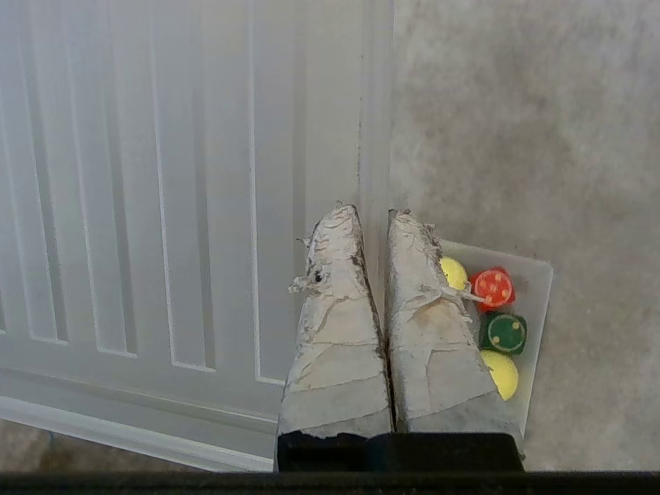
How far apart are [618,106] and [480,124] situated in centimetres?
20.2

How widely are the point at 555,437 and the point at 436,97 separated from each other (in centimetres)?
52.4

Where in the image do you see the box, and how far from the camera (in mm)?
(542, 275), 551 mm

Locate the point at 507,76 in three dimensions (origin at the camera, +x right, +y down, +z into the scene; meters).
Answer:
(0.278, -0.268, 0.689)

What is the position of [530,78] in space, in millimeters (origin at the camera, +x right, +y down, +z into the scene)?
(311, -264, 683)

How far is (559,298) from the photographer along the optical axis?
61.3 centimetres

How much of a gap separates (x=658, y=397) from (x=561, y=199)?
29.4cm

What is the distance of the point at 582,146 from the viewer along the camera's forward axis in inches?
25.54

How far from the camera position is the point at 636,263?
1.989 feet

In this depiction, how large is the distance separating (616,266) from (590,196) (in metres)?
0.11

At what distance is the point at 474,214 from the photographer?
654 mm

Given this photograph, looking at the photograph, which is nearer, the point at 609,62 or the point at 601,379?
the point at 601,379

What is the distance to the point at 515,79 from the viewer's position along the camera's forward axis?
0.69 m

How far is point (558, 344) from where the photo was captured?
0.60 meters

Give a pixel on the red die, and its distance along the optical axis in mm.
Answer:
(493, 287), 576 mm

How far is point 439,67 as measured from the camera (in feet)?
2.33

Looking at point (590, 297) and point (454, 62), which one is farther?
point (454, 62)

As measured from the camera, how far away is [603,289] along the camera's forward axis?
0.61 meters

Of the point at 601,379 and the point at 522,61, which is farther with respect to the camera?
the point at 522,61
